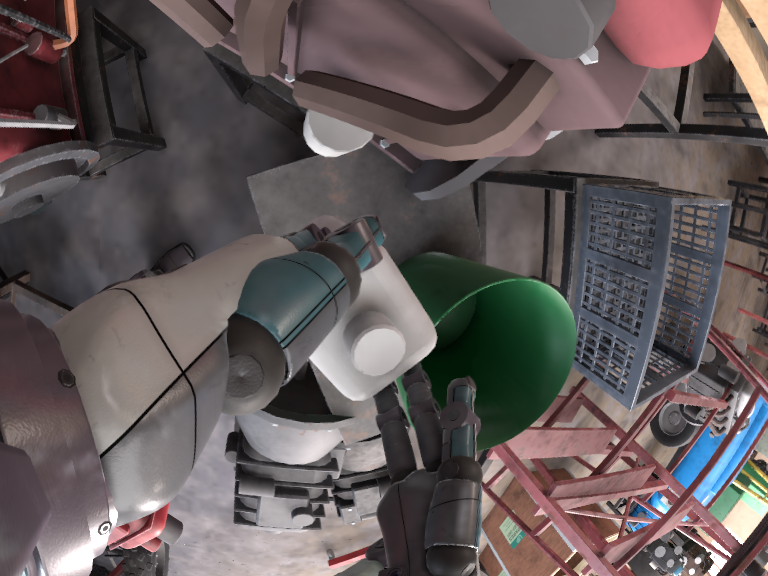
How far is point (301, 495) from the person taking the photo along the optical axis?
0.856 meters

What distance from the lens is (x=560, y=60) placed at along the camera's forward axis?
19.6 centimetres

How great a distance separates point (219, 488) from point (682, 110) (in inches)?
112.81

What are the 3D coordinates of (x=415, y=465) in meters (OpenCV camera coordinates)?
(0.024, 0.135, 0.254)

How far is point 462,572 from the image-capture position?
160 mm

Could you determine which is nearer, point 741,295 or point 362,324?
point 362,324

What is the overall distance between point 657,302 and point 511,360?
37.1 centimetres

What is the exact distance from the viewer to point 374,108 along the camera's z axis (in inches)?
10.65

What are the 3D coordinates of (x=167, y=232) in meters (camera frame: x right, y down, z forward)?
(-0.823, -0.211, 1.202)

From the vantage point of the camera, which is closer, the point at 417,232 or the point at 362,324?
the point at 362,324

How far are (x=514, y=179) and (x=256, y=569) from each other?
280.0cm

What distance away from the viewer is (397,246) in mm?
675

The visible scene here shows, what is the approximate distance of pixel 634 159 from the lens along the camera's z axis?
1.642 metres

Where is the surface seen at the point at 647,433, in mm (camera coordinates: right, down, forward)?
(2524, 1393, 2643)

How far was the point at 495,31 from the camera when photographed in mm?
211

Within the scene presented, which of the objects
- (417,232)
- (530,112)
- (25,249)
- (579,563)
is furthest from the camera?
(579,563)

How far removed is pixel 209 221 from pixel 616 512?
14.131 ft

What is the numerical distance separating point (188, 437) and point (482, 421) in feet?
1.888

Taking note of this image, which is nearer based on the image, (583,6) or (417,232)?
(583,6)

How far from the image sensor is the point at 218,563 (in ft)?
5.955

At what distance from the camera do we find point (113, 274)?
118.2 cm

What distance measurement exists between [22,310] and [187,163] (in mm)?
1099

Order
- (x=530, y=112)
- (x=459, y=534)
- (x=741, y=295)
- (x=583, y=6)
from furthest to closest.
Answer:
(x=741, y=295) → (x=530, y=112) → (x=459, y=534) → (x=583, y=6)
